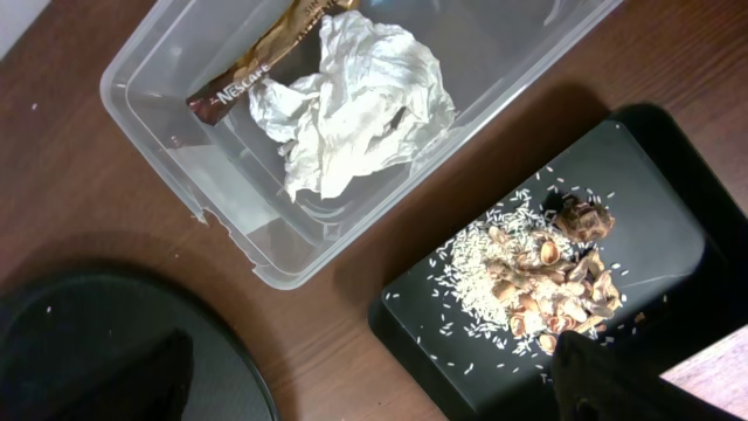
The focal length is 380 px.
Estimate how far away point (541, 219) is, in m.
0.316
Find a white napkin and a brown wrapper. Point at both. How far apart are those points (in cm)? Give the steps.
White napkin: at (331, 112), depth ≈ 28.8 cm
Brown wrapper: at (212, 101), depth ≈ 29.8 cm
Difference in the image plane ≈ 9.6 cm
Depth difference = 29.8 − 28.8 = 1.0 cm
Total distance = √(difference in the image plane² + depth difference²) = √(9.6² + 1.0²) = 9.7 cm
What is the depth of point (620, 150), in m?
0.302
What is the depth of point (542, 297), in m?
0.324
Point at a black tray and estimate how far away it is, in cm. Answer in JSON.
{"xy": [676, 241], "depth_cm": 30.9}
